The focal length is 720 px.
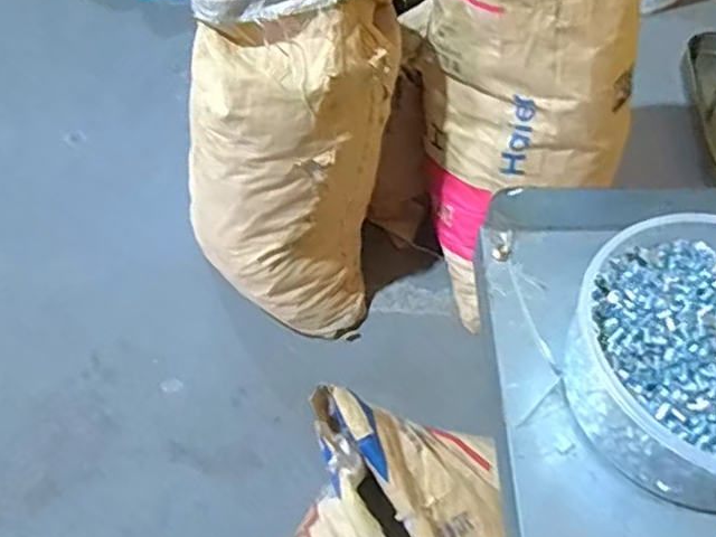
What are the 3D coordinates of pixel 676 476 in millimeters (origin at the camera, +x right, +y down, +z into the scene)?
(156, 102, 362)

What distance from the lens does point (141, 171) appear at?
166.1cm

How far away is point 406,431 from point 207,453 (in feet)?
1.204

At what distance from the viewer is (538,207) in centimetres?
46.5

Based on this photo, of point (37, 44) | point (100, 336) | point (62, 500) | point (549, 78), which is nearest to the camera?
point (549, 78)

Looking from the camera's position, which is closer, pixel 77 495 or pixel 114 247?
pixel 77 495

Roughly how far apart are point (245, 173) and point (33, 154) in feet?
2.866

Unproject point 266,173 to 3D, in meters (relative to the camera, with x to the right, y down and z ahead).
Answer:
(-0.139, -0.144, 1.086)

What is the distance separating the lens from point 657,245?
420 millimetres

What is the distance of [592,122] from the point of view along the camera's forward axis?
44.77 inches

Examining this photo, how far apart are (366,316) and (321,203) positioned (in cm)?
30.0

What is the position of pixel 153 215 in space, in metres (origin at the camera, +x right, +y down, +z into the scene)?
(-0.462, -0.121, 1.615)

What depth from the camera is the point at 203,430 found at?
124.8cm

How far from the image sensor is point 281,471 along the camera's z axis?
120.1 centimetres

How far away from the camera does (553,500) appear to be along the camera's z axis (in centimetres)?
38.6

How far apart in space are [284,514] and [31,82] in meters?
1.196

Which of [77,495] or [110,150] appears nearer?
[77,495]

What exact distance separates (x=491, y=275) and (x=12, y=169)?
5.140 feet

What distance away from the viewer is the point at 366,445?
0.993 metres

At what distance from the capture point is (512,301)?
452 millimetres

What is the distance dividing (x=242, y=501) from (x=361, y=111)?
655mm

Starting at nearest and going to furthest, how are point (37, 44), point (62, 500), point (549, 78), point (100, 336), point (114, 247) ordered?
point (549, 78)
point (62, 500)
point (100, 336)
point (114, 247)
point (37, 44)

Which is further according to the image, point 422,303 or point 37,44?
point 37,44
